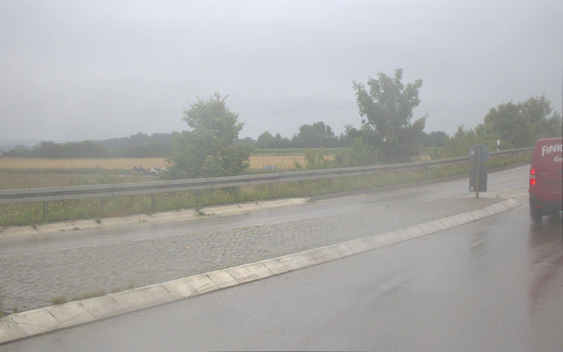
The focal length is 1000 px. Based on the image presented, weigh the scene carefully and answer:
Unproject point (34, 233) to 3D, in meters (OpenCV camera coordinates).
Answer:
(-5.09, 1.25, 20.85)

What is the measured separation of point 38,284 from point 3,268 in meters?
1.87

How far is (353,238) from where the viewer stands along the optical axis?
55.3ft

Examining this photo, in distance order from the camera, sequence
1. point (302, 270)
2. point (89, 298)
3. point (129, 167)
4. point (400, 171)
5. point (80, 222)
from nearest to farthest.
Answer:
point (89, 298) < point (302, 270) < point (80, 222) < point (129, 167) < point (400, 171)

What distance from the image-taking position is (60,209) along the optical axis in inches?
902

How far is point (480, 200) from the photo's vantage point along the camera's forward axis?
2723 centimetres

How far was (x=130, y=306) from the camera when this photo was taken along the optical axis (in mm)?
10081

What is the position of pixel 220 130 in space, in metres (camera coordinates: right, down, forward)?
(-2.20, -1.56, 37.16)

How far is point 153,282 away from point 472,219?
12552 mm

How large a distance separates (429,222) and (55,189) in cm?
824

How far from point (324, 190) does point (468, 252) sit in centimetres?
1594

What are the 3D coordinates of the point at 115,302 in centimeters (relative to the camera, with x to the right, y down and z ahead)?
(-164, 128, 998)

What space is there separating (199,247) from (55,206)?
8.79 m

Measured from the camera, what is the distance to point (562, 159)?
21.7 meters

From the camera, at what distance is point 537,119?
7954 cm

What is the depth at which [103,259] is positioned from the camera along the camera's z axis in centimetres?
1348

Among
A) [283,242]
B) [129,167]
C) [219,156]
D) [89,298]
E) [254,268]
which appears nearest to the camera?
[89,298]

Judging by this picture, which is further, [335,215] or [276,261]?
[335,215]

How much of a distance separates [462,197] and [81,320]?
2072cm

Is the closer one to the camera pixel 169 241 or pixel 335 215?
pixel 169 241

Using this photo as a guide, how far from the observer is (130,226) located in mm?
22681

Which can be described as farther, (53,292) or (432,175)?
(432,175)

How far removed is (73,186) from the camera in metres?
26.3
